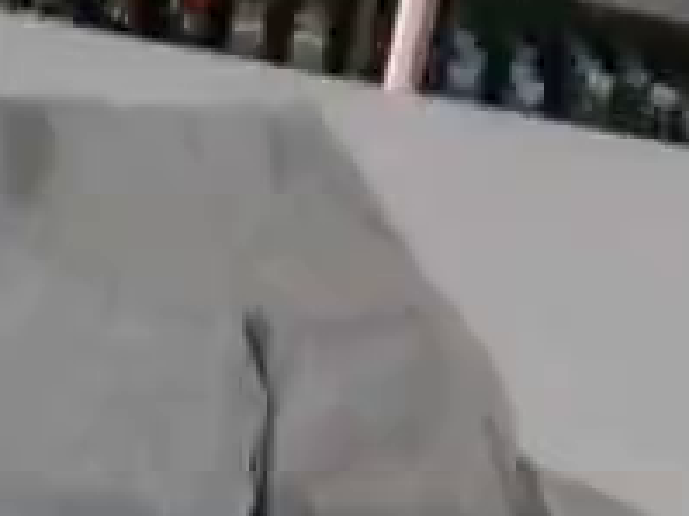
**Which sits further from the lens, the spot at pixel (306,64) or the spot at pixel (604,365)?**
That would be the spot at pixel (306,64).

**What distance is the spot at pixel (521,36) from the camera at? [centimetres] Roughly is fine.**
151 cm from the camera.

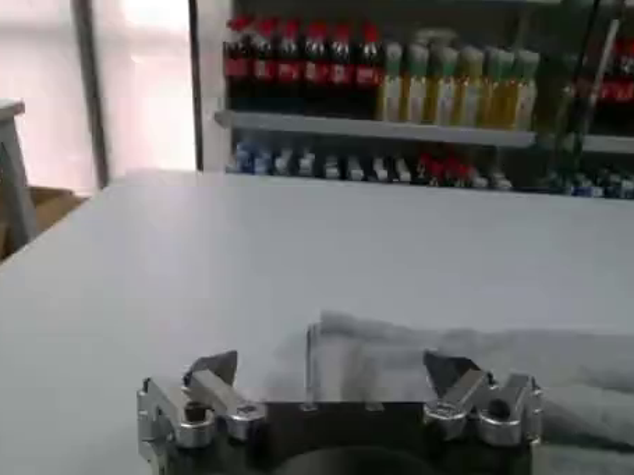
**Which sits further from the lens, the spot at pixel (524,209) or the spot at pixel (493,184)?**
That would be the spot at pixel (493,184).

**What distance is the spot at pixel (474,337) from the camera at? [centimetres] Roughly is fine.**
29 cm from the camera.

